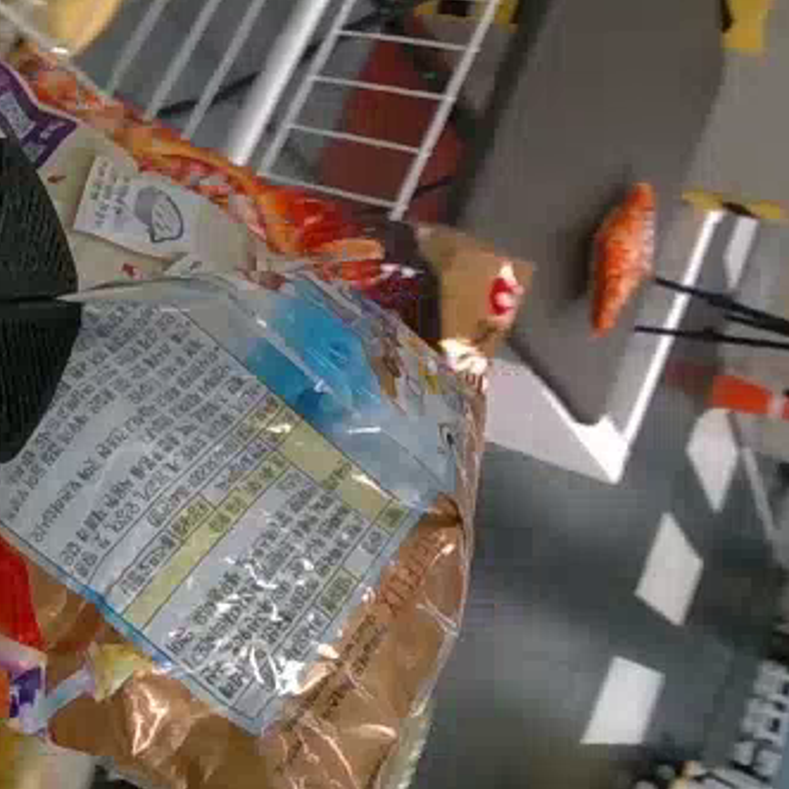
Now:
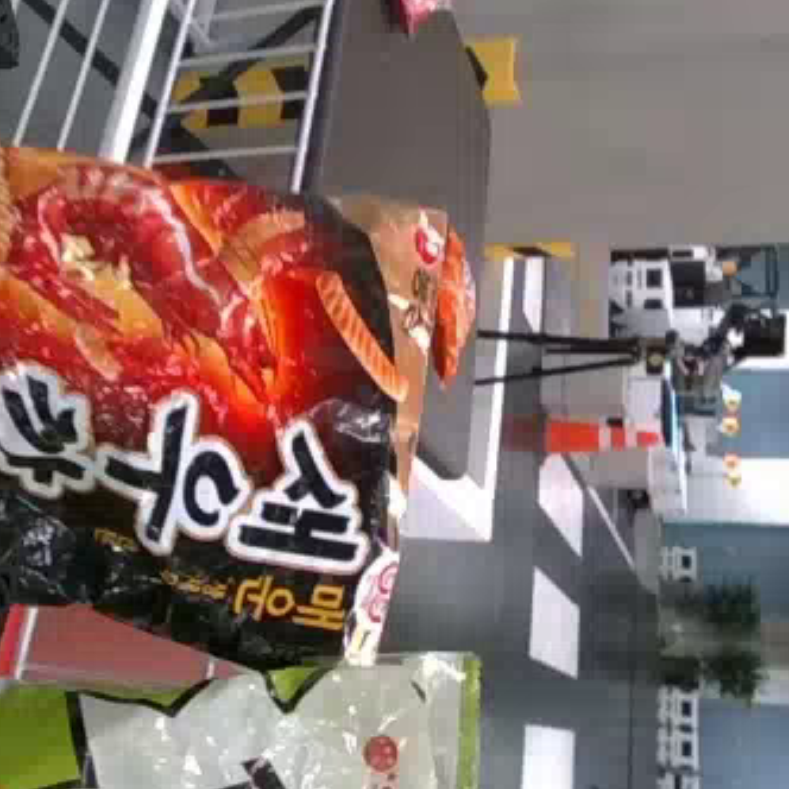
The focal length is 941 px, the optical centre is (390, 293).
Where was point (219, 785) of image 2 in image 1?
hidden
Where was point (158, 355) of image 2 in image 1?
hidden
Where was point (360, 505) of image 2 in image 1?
hidden
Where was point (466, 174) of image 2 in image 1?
[682, 122]
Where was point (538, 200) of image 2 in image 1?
[758, 159]
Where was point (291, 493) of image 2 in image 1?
hidden
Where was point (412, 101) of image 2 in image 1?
[638, 39]
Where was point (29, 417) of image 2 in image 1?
hidden
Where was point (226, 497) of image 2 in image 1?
hidden
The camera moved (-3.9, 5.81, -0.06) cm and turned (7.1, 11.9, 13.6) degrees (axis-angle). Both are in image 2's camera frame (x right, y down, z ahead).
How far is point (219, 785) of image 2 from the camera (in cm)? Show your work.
In image 1: hidden, so can't triangulate
Estimated depth ≈ 25.8 cm
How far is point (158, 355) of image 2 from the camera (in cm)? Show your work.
In image 1: hidden, so can't triangulate
Estimated depth ≈ 27.6 cm
